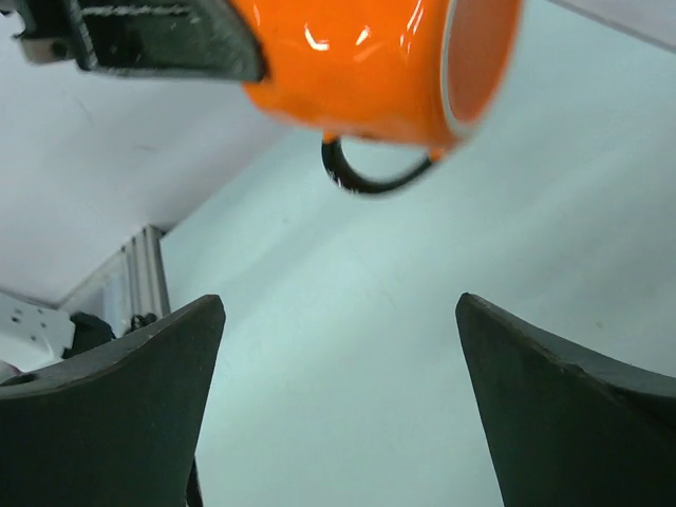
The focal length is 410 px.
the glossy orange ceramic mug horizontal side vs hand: right
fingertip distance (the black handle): 8.4 centimetres
